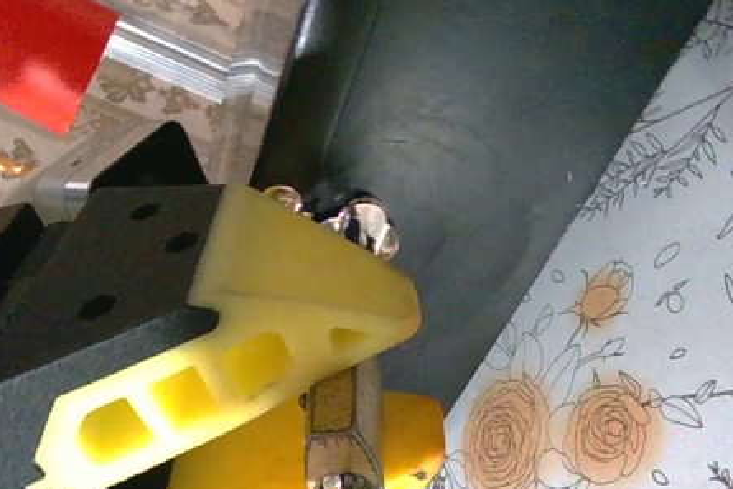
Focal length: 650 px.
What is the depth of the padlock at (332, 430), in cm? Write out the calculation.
True span ≈ 1.2 cm
Opposite edges: (304, 431), (378, 429)
Apparent span = √((378 − 304)² + (431 − 429)²) = 74 px
Distance = focal length × true span ÷ apparent span = 650 × 1.2 ÷ 74 = 10.5 cm
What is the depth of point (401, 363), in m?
0.189
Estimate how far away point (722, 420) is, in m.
0.141
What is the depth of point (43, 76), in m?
0.359
